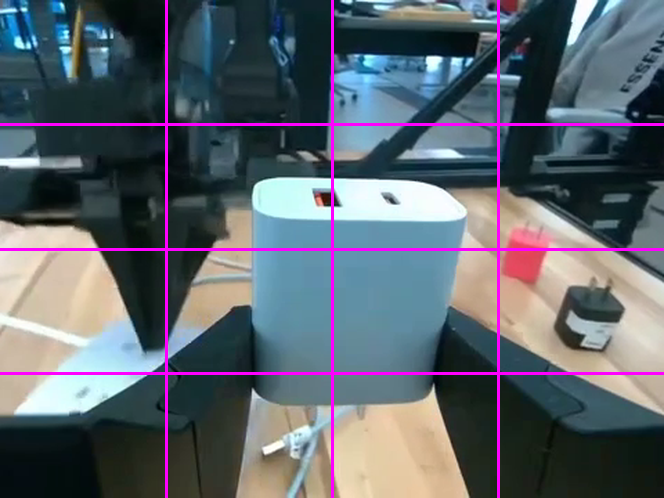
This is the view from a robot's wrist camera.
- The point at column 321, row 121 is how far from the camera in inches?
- About 39.3 inches
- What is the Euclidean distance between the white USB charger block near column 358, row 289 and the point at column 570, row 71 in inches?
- About 67.6 inches
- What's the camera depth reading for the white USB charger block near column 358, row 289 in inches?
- About 3.5 inches
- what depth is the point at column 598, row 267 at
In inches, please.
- About 18.6 inches
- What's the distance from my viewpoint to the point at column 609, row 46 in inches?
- About 56.4 inches
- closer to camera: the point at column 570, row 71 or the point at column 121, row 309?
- The point at column 121, row 309
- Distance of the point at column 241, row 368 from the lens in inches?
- About 3.2 inches
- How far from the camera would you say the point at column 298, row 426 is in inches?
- About 10.6 inches
